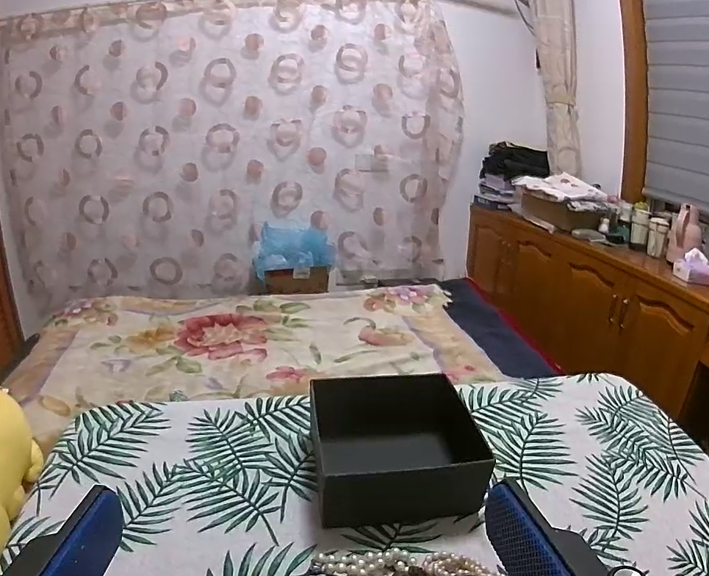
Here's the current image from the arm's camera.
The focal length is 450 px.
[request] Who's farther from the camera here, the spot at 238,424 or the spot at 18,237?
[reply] The spot at 18,237
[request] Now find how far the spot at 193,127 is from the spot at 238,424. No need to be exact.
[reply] About 1.9 meters
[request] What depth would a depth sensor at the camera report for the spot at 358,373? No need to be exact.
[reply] About 1.1 meters
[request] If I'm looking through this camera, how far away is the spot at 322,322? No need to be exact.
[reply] About 1.4 meters
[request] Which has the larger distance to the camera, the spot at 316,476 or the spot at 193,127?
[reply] The spot at 193,127
